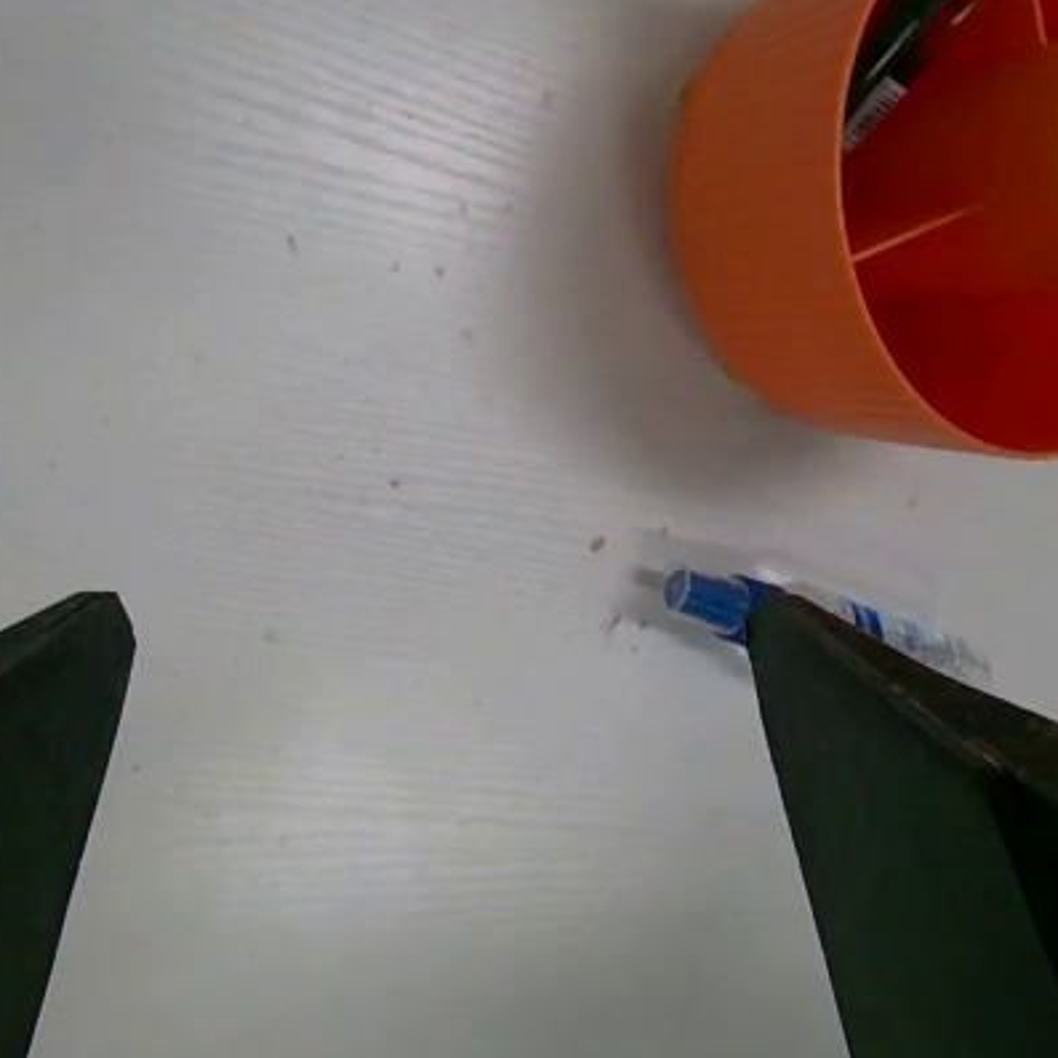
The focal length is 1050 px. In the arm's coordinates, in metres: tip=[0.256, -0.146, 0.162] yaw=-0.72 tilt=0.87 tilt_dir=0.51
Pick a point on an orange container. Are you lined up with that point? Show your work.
Orange container: pixel (918, 291)
Going straight down, the gripper lands at: (256, 515)
Gap right in the image ≈ 0.172 m
Gap up in the image ≈ 0.062 m
Image right, in the arm's axes = (cos(yaw), sin(yaw)) = (cos(-0.72), sin(-0.72)) = (0.752, -0.659)
Image up, in the arm's axes = (-sin(yaw), cos(yaw)) = (0.659, 0.752)
Move = gap right × image right + gap up × image up = 0.172 × (0.752, -0.659) + 0.062 × (0.659, 0.752) = (0.170, -0.067) m
Target = tip + move = (0.256, -0.146) + (0.170, -0.067) = (0.426, -0.213) m
Distance to move = √(0.170² + (-0.067)²) = 0.183 m
Lined up (within 0.02 m)? 0.183 ≥ 0.02, so no
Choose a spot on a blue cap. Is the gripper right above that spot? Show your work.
Blue cap: pixel (723, 603)
Going straight down, the gripper lands at: (256, 515)
Gap right in the image ≈ 0.141 m
Gap up in the image ≈ -0.032 m
Image right, in the arm's axes = (cos(yaw), sin(yaw)) = (cos(-0.72), sin(-0.72)) = (0.752, -0.659)
Image up, in the arm's axes = (-sin(yaw), cos(yaw)) = (0.659, 0.752)
Move = gap right × image right + gap up × image up = 0.141 × (0.752, -0.659) + (-0.032) × (0.659, 0.752) = (0.085, -0.117) m
Target = tip + move = (0.256, -0.146) + (0.085, -0.117) = (0.341, -0.263) m
Distance to move = √(0.085² + (-0.117)²) = 0.145 m
Lined up (within 0.02 m)? 0.145 ≥ 0.02, so no
